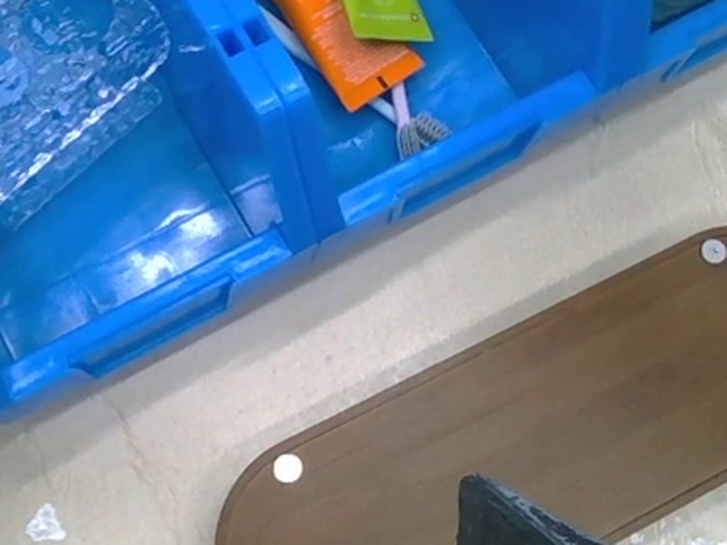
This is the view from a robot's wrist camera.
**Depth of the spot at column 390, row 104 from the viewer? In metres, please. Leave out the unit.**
0.431

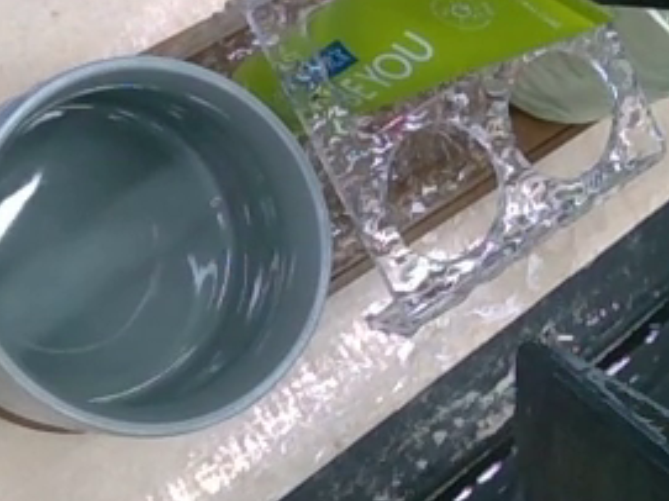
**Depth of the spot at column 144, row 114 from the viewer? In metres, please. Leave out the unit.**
0.282

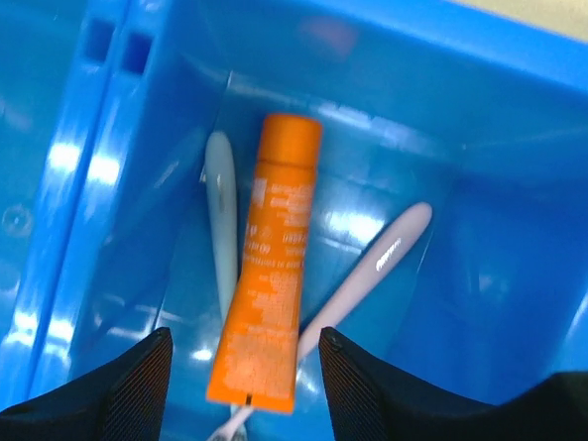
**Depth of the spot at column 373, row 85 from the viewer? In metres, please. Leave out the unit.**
0.170

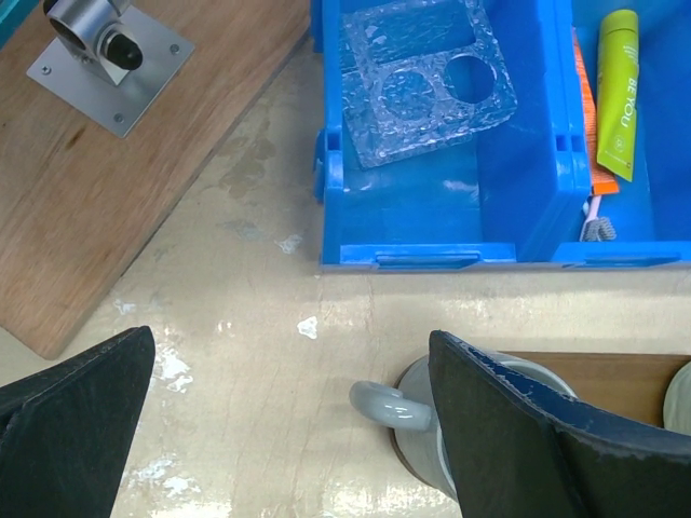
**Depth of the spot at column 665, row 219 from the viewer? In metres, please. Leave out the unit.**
0.406

